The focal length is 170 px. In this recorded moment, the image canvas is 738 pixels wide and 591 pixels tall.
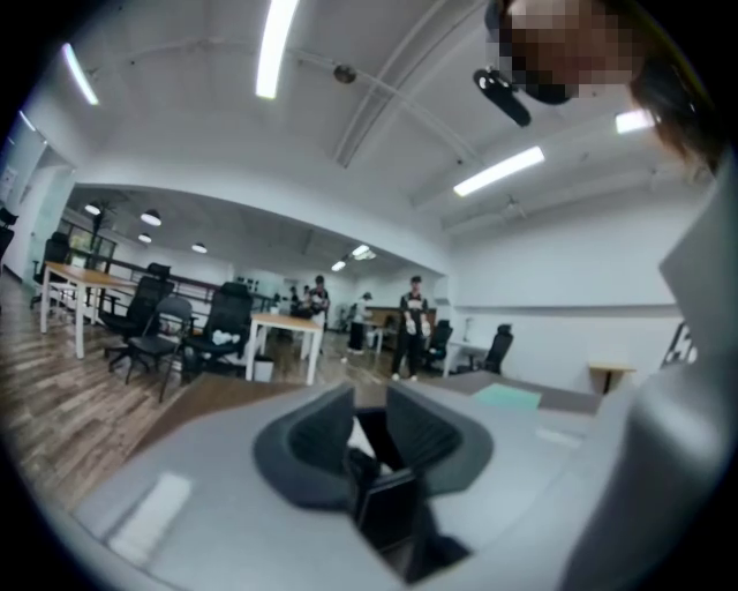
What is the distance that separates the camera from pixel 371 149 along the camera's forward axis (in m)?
2.142

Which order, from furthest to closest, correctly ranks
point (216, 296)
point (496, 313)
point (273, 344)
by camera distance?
point (273, 344) > point (496, 313) > point (216, 296)

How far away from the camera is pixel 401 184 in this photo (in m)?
2.916

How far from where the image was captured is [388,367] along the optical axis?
10.441ft

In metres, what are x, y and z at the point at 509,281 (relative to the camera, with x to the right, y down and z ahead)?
(2.418, -0.252, 2.565)

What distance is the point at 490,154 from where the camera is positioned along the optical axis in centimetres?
171.6

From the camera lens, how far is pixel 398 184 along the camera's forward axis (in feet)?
9.607

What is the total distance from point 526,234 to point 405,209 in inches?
89.43

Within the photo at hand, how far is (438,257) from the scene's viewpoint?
137.96 inches

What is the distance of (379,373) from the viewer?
2761 mm

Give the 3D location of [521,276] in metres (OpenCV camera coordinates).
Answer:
(2.532, -0.319, 2.368)

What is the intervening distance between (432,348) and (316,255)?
15.921 ft

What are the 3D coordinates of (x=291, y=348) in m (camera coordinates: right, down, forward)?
(-1.626, 1.081, 3.313)

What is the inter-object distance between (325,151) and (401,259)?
91.99 inches

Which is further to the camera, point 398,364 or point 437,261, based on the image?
point 437,261

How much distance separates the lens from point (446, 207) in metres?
3.136

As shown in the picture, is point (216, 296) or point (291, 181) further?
point (291, 181)

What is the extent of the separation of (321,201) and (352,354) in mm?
3094

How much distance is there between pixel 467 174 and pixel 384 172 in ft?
4.589

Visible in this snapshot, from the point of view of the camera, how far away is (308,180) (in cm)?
230.3

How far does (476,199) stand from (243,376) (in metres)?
4.405

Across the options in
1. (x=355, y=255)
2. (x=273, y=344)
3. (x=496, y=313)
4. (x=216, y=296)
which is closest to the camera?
(x=216, y=296)

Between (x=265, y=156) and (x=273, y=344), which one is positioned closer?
(x=265, y=156)
